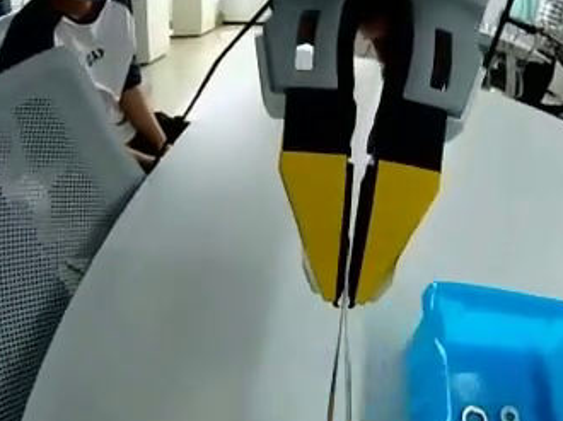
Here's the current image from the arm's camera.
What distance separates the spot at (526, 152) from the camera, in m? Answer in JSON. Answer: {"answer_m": 0.440}
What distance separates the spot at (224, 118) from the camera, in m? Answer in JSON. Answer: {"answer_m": 0.429}
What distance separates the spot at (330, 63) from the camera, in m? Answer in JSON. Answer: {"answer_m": 0.112}
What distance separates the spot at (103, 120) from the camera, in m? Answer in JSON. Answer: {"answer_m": 0.296}
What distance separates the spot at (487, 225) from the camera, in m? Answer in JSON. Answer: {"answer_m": 0.299}
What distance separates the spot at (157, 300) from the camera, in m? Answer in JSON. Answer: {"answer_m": 0.225}
